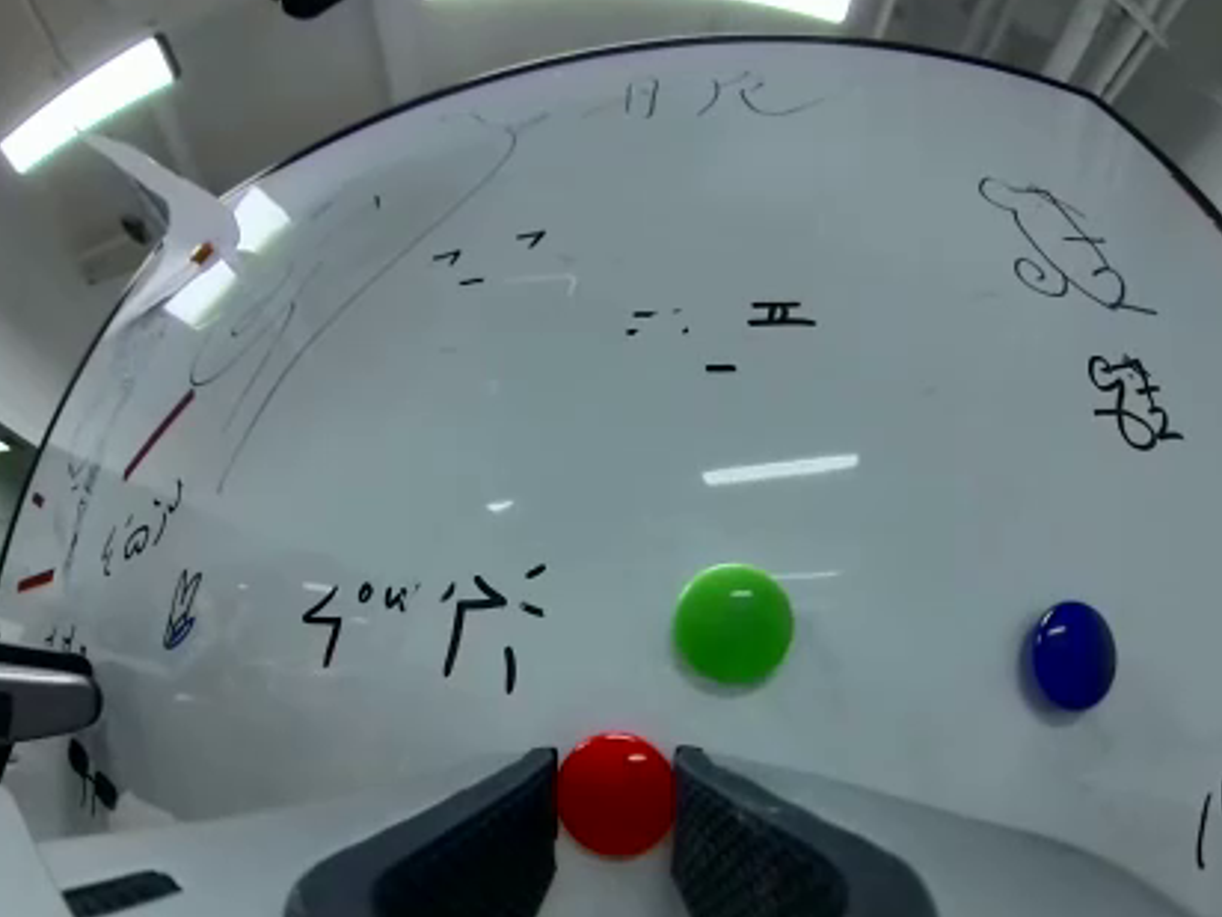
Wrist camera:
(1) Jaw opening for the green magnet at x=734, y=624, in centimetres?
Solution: Probably around 3.0 cm.
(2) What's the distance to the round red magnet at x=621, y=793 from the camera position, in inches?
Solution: The camera is 4.1 in from the round red magnet at x=621, y=793.
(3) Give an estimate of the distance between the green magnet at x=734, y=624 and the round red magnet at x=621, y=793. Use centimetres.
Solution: Somewhere around 5.2 cm.
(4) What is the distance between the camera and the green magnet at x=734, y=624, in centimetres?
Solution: Maybe 10.6 cm.
